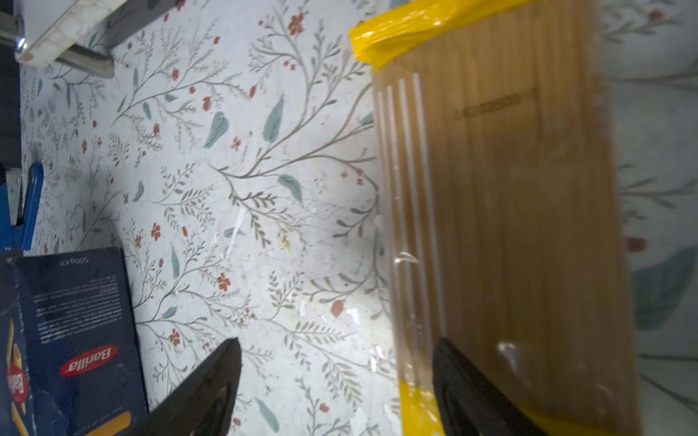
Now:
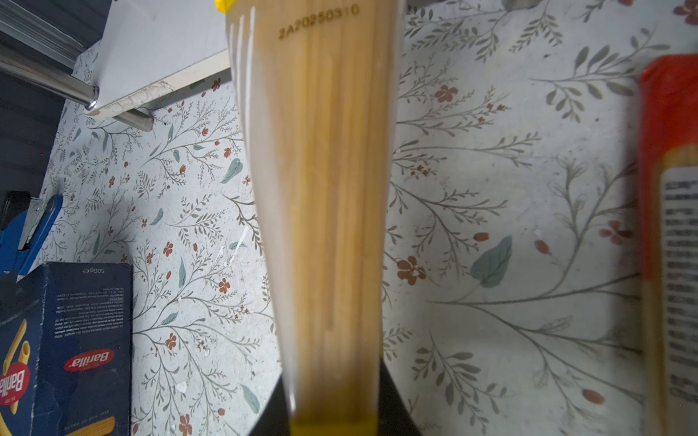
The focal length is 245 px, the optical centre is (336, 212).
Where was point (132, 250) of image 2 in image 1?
[119, 230]
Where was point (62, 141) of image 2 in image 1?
[27, 97]
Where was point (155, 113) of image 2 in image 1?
[114, 52]
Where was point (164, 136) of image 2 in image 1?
[129, 83]
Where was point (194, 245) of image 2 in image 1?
[183, 229]
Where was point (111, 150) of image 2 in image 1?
[77, 107]
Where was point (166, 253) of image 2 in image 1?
[154, 236]
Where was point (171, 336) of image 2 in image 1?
[174, 332]
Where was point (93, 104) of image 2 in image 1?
[21, 43]
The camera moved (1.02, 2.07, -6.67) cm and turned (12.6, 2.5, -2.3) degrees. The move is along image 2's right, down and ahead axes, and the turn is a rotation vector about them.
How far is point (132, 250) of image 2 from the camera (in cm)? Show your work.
In image 1: (119, 230)
Lens distortion: small
Without the rotation = (119, 230) rotated by (-12.6, -2.5, 2.3) degrees = (88, 278)
Parallax in x = 88 - 132 = -44 px
Pixels from centre = 88 - 336 = -248 px
Depth = (focal length * move right - pixels from centre * move ahead) / parallax = (245 * 1.02 - (-248) * (-6.67)) / (-44) = (249.9 - 1654.16) / (-44) = -1404.26 / (-44) = 31.9 cm
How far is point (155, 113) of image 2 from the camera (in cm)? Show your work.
In image 1: (114, 52)
Lens distortion: small, but non-square pixels can throw off triangulation
Depth by eye ≈ 36.4 cm
